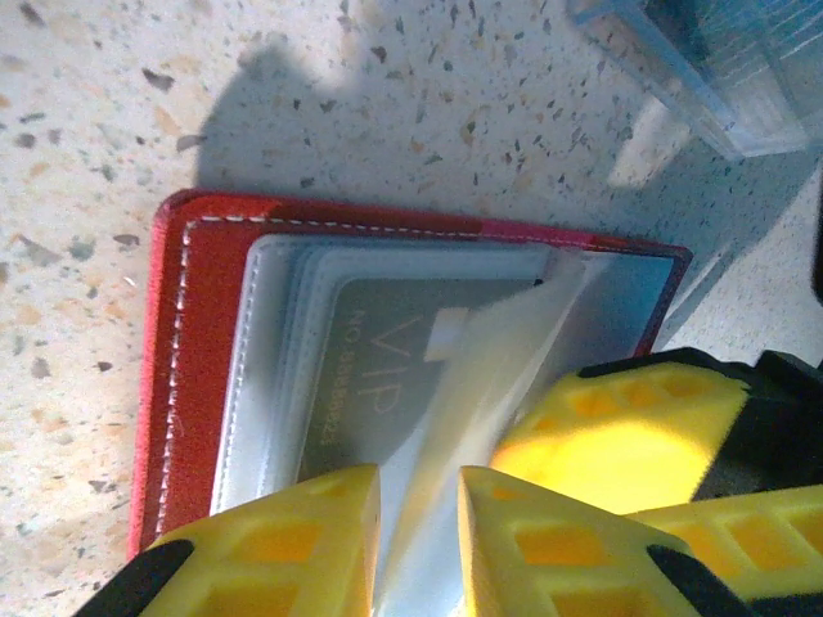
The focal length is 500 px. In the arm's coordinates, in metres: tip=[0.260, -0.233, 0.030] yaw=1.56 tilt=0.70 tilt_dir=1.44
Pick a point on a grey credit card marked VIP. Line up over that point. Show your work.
Grey credit card marked VIP: at (381, 365)
Going straight down, the gripper lands at: (386, 460)
Offset right in the image ≈ 0.000 m
Offset up in the image ≈ 0.025 m
Image right, in the arm's axes = (cos(yaw), sin(yaw)) = (cos(1.56), sin(1.56)) = (0.011, 1.000)
Image up, in the arm's axes = (-sin(yaw), cos(yaw)) = (-1.000, 0.011)
Move = offset right × image right + offset up × image up = 0.000 × (0.011, 1.000) + 0.025 × (-1.000, 0.011) = (-0.025, 0.000) m
Goal = tip + move = (0.260, -0.233) + (-0.025, 0.000) = (0.235, -0.233) m
Distance to move = √((-0.025)² + 0.000²) = 0.025 m
Lined up already (within 0.02 m)? 0.025 ≥ 0.02, so no
